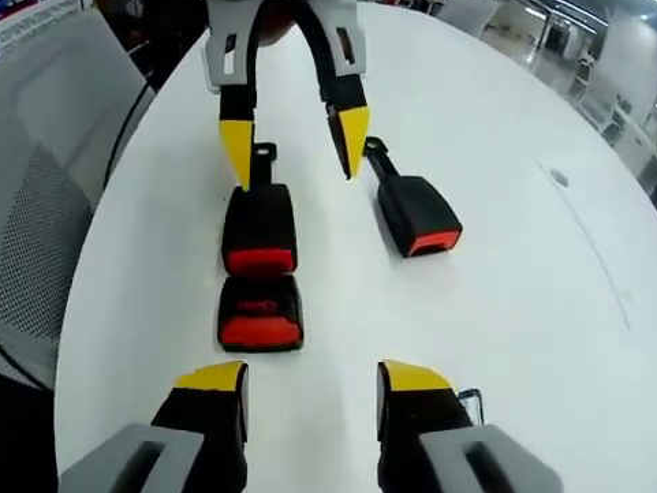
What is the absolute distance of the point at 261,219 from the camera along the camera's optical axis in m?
0.19

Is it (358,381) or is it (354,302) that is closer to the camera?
(358,381)

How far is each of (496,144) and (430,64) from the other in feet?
0.94

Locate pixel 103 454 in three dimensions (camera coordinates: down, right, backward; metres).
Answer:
(0.049, -0.050, -0.038)

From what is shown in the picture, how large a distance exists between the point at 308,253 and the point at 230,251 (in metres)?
0.07

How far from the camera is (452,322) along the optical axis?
0.669ft

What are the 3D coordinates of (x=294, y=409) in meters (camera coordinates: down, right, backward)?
(0.098, -0.018, -0.155)

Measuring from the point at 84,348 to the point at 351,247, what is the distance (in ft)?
0.73

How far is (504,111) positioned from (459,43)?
1.582 ft

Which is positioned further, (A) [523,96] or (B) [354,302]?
(A) [523,96]

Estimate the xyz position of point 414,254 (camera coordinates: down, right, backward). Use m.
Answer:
(0.007, 0.071, -0.232)

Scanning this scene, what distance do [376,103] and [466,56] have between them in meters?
0.51

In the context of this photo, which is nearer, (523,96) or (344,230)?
(344,230)

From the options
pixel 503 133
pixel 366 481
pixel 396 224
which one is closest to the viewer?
pixel 366 481

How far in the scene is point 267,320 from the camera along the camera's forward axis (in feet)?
0.51

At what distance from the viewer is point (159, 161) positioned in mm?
265

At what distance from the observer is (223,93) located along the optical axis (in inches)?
5.74

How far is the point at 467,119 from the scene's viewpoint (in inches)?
16.13

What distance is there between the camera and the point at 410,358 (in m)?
0.18

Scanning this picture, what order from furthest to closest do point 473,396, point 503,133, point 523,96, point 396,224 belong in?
1. point 523,96
2. point 503,133
3. point 396,224
4. point 473,396

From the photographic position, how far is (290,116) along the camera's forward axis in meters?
0.34

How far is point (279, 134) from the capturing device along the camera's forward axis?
0.31 meters
